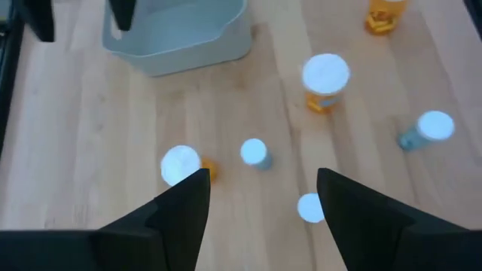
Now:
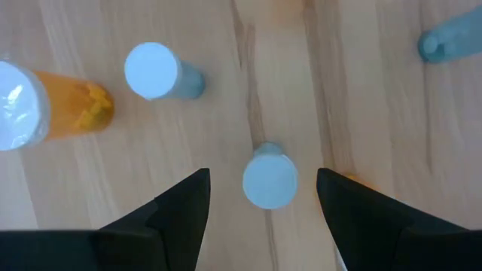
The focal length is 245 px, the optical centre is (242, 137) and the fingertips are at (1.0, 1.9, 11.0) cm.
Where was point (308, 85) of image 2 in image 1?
[333, 162]
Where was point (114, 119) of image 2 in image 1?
[217, 179]
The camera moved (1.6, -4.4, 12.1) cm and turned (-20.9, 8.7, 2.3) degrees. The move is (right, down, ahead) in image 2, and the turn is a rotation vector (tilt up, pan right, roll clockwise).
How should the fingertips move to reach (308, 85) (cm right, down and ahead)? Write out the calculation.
Match in image 1: (333, 162)
Lens distortion: small
With the camera's turn undone = (333, 162) rotated by (20.9, -8.7, -2.3) degrees = (294, 69)
Disparity in y = 69 - 85 = -16 px
Pixels from centre = 69 - 137 = -68 px
Depth = (focal length * move down - pixels from centre * move ahead) / disparity = (245 * (-4.4) - (-68) * 12.1) / (-16) = (-1078 - (-822.8)) / (-16) = -255.2 / (-16) = 15.9 cm
Right of the camera = (x - centre x) * depth / focal length = (308 - 242) * 15.9 / 245 = 4.3 cm
Down from the camera = (y - centre y) * depth / focal length = (85 - 137) * 15.9 / 245 = -3.4 cm
From the fingertips = (right, down, depth) - fingertips = (4.3, -3.4, 15.9) - (1.0, 1.9, 11.0) = (3.3, -5.3, 4.9) cm
Between the fingers? no
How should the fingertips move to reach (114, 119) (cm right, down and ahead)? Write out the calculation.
Match in image 1: (217, 179)
Lens distortion: small
With the camera's turn undone = (217, 179) rotated by (20.9, -8.7, -2.3) degrees = (178, 90)
Disparity in x = 178 - 114 = 64 px
Pixels from centre = 178 - 242 = -64 px
Depth = (focal length * move right - pixels from centre * move ahead) / disparity = (245 * 1.6 - (-64) * 12.1) / 64 = (392 - (-774.4)) / 64 = 1166.4 / 64 = 18.2 cm
Right of the camera = (x - centre x) * depth / focal length = (114 - 242) * 18.2 / 245 = -9.5 cm
Down from the camera = (y - centre y) * depth / focal length = (119 - 137) * 18.2 / 245 = -1.3 cm
From the fingertips = (right, down, depth) - fingertips = (-9.5, -1.3, 18.2) - (1.0, 1.9, 11.0) = (-10.5, -3.2, 7.2) cm
Between the fingers? no
